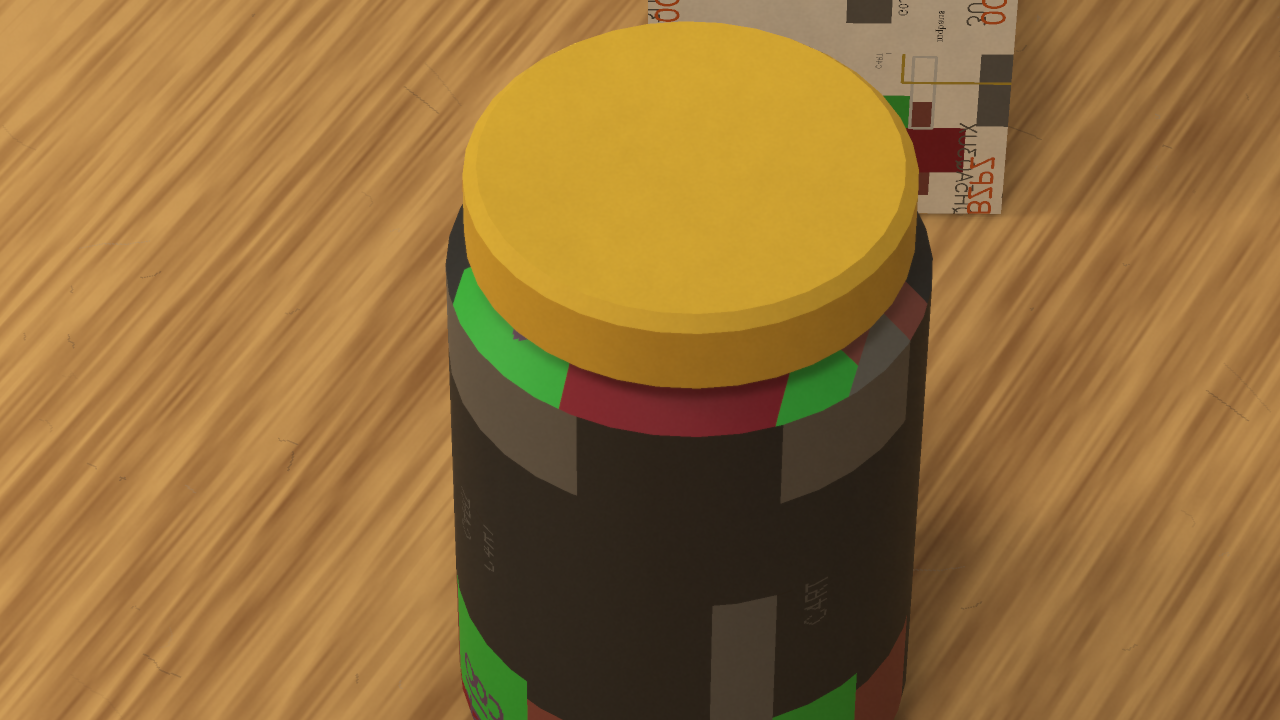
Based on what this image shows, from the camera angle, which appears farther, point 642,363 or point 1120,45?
point 1120,45

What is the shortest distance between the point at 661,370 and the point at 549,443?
2.5cm

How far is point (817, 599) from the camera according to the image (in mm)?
711

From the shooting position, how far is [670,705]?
720mm

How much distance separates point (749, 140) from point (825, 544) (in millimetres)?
62

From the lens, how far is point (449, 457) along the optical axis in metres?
0.806

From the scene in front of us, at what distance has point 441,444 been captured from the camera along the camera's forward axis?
808mm

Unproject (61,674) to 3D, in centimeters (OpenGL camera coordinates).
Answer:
(-9.5, -5.1, -77.1)

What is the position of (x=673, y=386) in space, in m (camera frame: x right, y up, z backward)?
(0.005, -0.004, -0.675)

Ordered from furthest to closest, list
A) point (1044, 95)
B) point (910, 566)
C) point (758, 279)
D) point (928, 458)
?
1. point (1044, 95)
2. point (928, 458)
3. point (910, 566)
4. point (758, 279)

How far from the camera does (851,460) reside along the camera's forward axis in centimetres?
69.4

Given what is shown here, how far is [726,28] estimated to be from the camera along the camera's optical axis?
2.330 ft

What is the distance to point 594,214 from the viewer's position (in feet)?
2.236

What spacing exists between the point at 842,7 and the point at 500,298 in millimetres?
151

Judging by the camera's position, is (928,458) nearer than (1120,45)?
Yes

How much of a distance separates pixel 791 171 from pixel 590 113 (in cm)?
3.2

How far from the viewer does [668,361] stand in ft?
2.203
